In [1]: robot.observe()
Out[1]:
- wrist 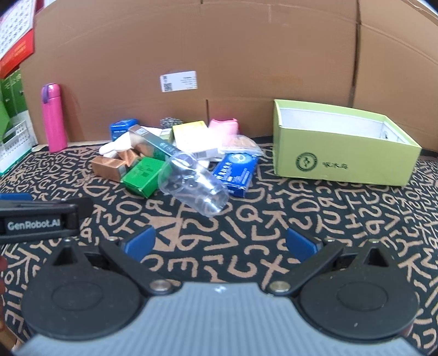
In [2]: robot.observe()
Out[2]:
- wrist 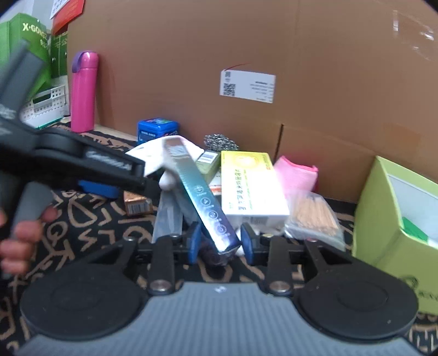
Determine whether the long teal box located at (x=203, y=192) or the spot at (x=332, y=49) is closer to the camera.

The long teal box located at (x=203, y=192).

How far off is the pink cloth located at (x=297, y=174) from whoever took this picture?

Roughly 25.8 cm.

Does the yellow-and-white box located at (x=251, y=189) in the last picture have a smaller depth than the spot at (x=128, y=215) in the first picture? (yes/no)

Yes.

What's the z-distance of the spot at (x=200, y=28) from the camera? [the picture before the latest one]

Roughly 32.9 cm.

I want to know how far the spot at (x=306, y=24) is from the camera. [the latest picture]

Roughly 18.7 cm.

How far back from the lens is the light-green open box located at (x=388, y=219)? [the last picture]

Roughly 12.8 cm.

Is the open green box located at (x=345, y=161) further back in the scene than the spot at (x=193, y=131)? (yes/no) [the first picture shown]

No.

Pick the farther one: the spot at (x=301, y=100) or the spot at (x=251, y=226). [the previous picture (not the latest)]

The spot at (x=301, y=100).

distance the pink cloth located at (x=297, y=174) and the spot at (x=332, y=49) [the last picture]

Roughly 17.7 cm.

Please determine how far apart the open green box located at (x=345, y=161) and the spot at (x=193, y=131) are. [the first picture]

Roughly 28.1 cm.

